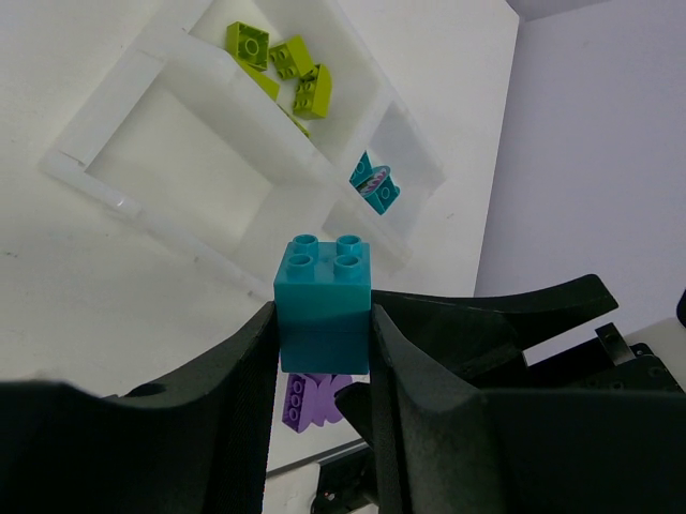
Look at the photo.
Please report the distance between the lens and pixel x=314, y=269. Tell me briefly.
It's about 5.5 inches away.
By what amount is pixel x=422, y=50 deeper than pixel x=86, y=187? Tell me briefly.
Something like 11.3 inches.
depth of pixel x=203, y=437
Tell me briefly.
Its depth is about 2.5 inches.
